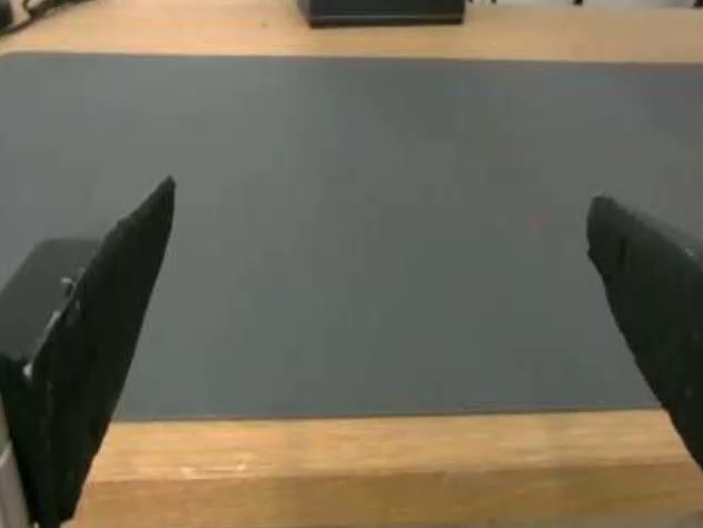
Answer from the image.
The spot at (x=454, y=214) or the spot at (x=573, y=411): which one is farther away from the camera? spot at (x=454, y=214)
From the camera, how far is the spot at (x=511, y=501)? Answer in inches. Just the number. 8.4
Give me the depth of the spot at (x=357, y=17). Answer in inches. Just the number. 25.2
